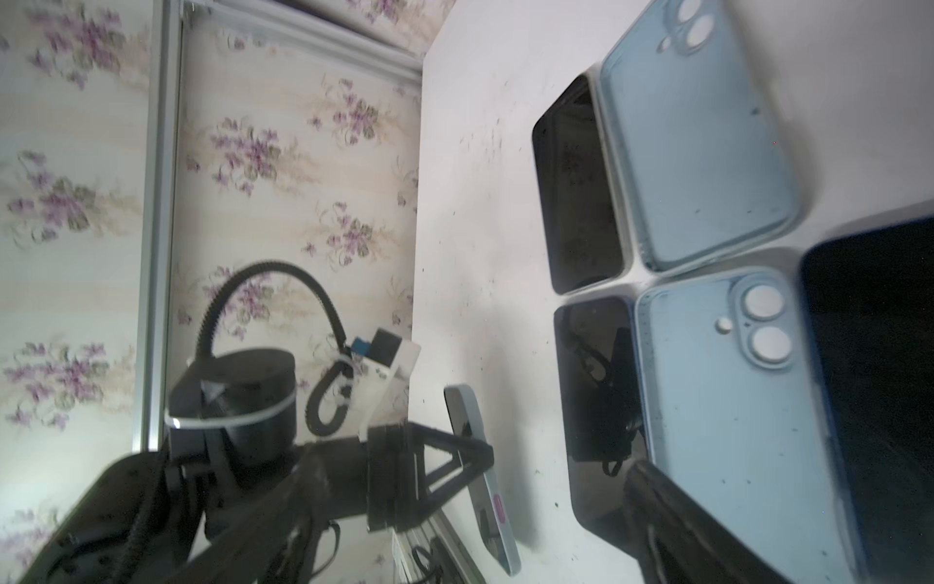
After a 10 centimeters push forward along its pointing axis, is the end effector still shy of the dark phone at pixel (582, 236)?
a. No
b. Yes
b
What's the along-axis gap between the gripper tips and the phone case at pixel (734, 414)?
a. 30.2 centimeters
b. 9.3 centimeters
c. 5.1 centimeters
d. 16.7 centimeters
c
Do I correct left or right to get aligned with the phone case at pixel (734, 414)?
a. right
b. left
a
The dark phone at pixel (582, 236), left or right of the fingertips, and how much?
a. right 8.3 centimeters
b. left 8.3 centimeters
a
The dark phone at pixel (582, 236): does the gripper go up or down in its camera picture to point straight at it?
a. down
b. up
b
